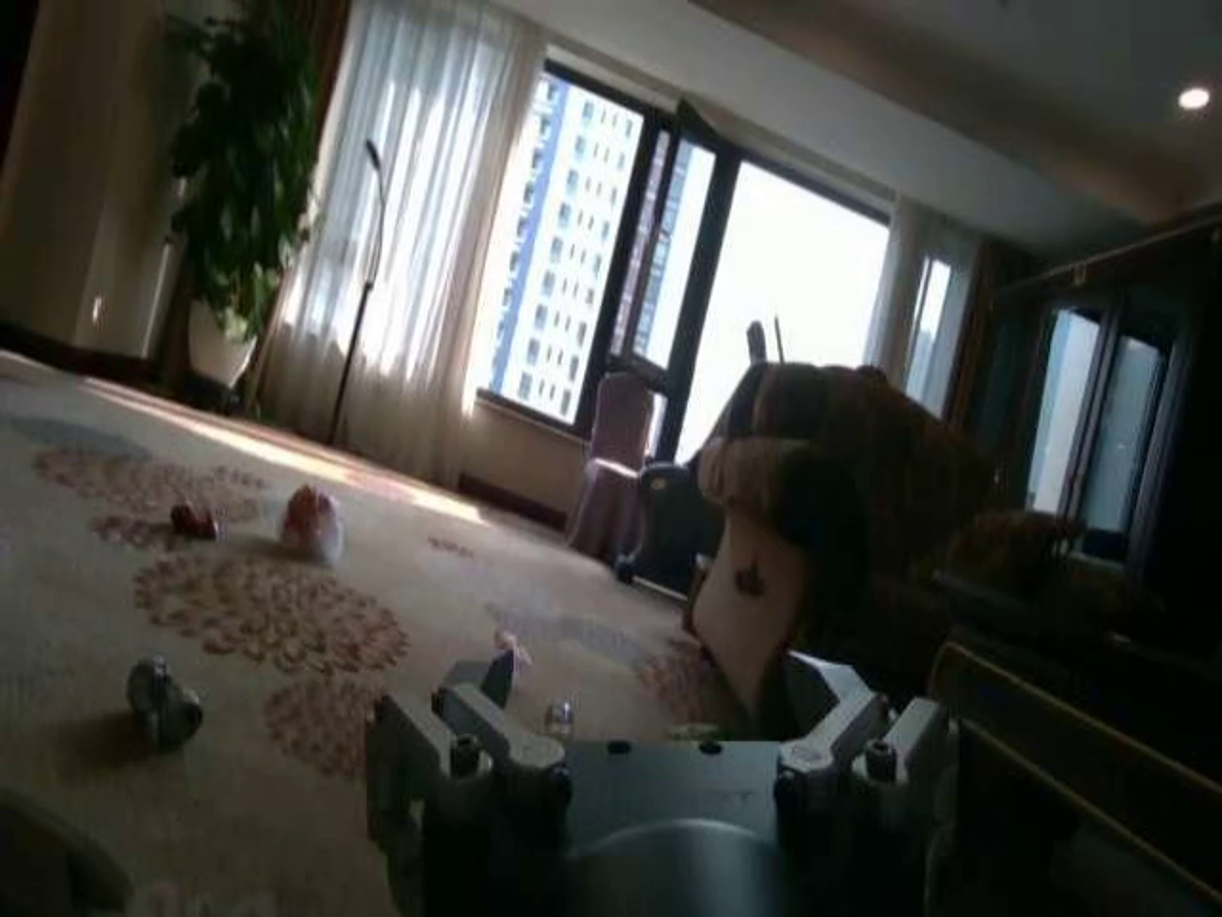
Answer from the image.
Measured along its longest side, the small crumpled can at 165,700 is about 0.4 feet.
Seen from the camera, of the small crumpled can at 165,700 and the white-and-red wrapper at 308,520 the further one is the white-and-red wrapper.
